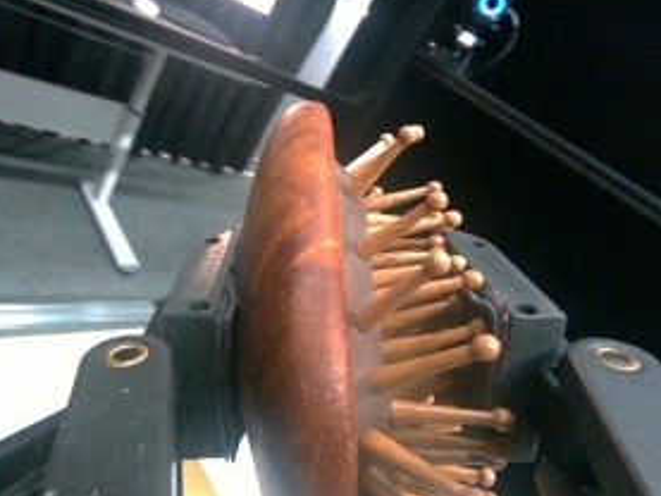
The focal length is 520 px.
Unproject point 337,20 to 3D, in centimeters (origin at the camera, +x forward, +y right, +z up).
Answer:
(229.0, 2.7, 100.1)

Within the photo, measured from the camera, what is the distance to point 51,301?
4.405 ft

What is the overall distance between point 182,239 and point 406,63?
103.9 cm

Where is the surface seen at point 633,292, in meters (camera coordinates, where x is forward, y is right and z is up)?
(1.083, 0.606, -0.089)

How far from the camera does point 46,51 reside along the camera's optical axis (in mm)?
1640

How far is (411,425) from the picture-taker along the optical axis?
3.30 inches

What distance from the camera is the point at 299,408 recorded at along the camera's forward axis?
67 millimetres

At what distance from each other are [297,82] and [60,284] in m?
0.86

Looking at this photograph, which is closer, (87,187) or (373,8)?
(373,8)

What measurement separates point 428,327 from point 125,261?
165.4cm

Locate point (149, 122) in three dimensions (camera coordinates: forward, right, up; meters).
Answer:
(2.186, -0.785, 0.541)

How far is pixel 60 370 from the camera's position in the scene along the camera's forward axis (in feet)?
1.48

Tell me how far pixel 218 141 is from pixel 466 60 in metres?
1.39

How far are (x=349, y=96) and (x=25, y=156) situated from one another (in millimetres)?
1223

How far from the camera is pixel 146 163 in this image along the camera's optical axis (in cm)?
228.9

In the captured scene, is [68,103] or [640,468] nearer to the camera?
[640,468]

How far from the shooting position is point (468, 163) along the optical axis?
4.380 feet

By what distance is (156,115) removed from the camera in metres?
2.18

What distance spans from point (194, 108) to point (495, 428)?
2354mm

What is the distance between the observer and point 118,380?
6.5cm

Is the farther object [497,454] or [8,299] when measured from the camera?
[8,299]

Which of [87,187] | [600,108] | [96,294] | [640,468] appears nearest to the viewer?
[640,468]

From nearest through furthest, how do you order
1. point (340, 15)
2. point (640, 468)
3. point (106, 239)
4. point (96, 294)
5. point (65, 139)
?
point (640, 468), point (96, 294), point (106, 239), point (65, 139), point (340, 15)
